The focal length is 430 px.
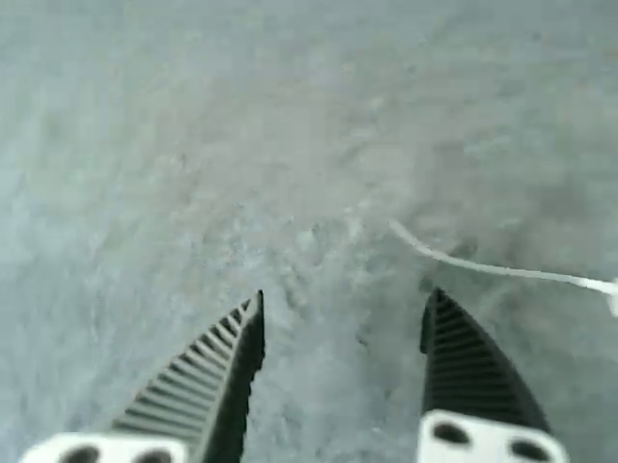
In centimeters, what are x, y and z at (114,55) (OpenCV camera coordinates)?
(-11.6, -10.9, 26.3)

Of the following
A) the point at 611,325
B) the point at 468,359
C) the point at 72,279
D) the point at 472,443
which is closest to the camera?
the point at 472,443

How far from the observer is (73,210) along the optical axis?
23.9cm

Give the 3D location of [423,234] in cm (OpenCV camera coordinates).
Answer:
(5.4, -0.1, 20.4)

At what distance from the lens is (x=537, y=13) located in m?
0.225

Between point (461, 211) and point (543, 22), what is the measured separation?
0.111 metres

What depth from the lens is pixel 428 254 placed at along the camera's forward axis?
20.1 cm

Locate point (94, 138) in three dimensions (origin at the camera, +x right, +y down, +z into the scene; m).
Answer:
(-0.122, -0.056, 0.250)

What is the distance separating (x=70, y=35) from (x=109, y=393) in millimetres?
218

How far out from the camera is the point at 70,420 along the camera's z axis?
206 mm

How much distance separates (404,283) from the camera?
0.199m

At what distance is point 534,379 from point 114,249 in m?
0.207

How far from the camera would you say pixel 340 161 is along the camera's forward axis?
0.726 ft

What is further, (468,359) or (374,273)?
(374,273)

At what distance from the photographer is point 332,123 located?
22.8 cm

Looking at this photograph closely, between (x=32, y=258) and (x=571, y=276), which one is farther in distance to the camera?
(x=32, y=258)

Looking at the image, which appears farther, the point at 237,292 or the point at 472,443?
the point at 237,292

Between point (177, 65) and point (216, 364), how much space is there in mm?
211

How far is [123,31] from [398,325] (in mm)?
236

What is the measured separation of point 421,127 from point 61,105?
0.209 metres

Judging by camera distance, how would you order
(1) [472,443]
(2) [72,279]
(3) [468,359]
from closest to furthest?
(1) [472,443] < (3) [468,359] < (2) [72,279]

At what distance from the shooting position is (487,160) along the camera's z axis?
8.27 inches

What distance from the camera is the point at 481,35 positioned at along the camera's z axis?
0.226m
